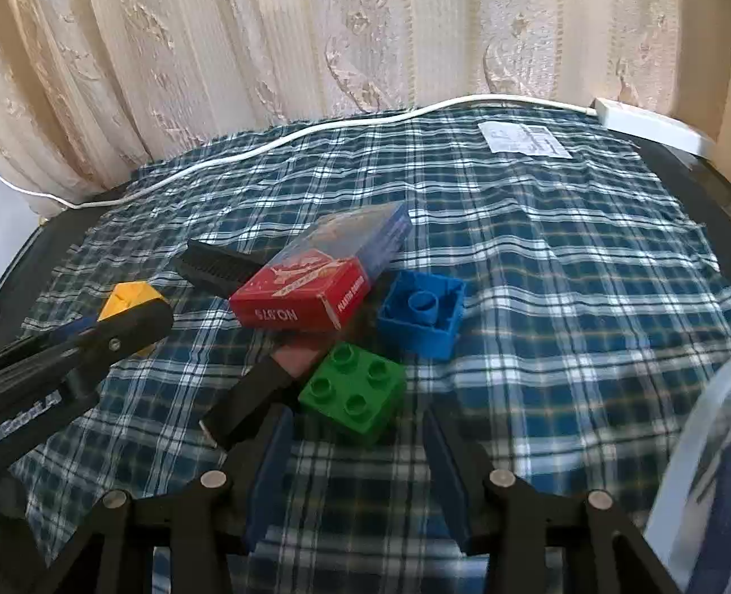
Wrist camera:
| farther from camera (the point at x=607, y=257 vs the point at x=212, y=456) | The point at x=607, y=257 |
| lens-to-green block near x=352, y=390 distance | 128 mm |
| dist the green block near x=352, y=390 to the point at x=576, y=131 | 360 mm |
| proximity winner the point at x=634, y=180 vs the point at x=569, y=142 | The point at x=634, y=180 |
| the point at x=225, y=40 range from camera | 286 mm |
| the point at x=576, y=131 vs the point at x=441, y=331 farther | The point at x=576, y=131 |
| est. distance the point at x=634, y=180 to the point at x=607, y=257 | 130 mm |
